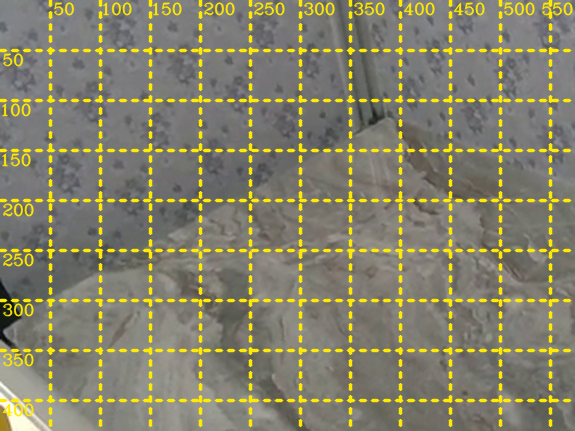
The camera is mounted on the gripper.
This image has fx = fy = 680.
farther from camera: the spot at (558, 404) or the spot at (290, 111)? The spot at (290, 111)
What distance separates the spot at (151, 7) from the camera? 754 mm
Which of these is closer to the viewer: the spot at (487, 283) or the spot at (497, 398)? The spot at (497, 398)
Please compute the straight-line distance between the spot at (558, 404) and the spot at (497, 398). 43 mm
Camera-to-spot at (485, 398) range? 509 mm
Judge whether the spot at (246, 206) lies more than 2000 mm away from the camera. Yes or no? No
